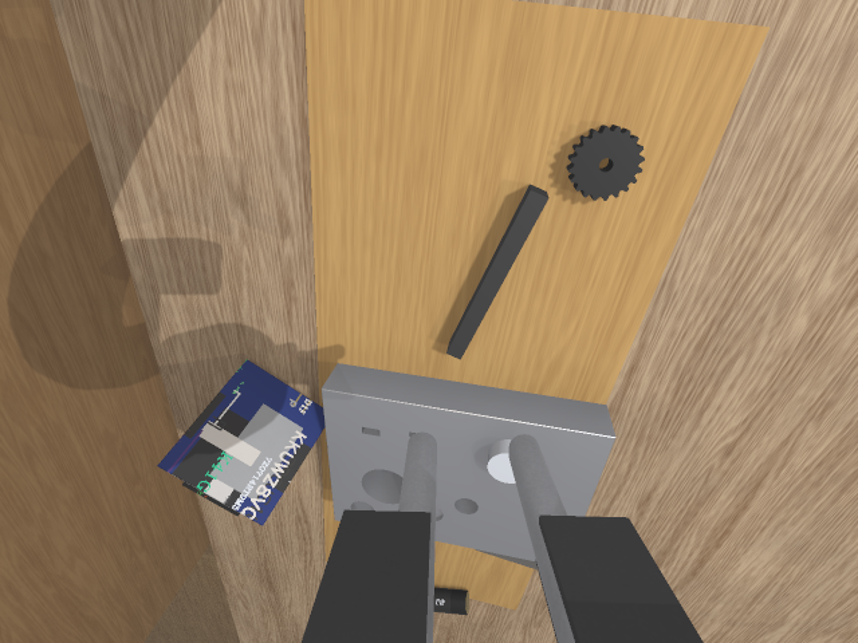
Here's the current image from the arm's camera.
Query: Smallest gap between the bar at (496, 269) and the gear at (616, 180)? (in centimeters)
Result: 1.2
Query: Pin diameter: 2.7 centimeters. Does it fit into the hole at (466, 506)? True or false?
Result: False
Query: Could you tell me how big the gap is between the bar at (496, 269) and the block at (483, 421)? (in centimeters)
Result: 3.0
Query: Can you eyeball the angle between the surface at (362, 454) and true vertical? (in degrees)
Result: 90
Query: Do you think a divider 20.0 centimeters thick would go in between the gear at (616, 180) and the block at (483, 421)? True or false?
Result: False
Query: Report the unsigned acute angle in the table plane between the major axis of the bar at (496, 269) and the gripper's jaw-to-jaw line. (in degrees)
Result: 69
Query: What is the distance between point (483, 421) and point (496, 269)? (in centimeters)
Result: 10.0
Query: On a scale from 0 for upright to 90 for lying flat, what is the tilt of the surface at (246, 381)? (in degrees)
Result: 26
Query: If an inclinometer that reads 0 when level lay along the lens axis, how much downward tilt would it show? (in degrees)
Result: 59
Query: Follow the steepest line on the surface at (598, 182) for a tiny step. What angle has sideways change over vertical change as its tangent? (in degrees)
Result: 90
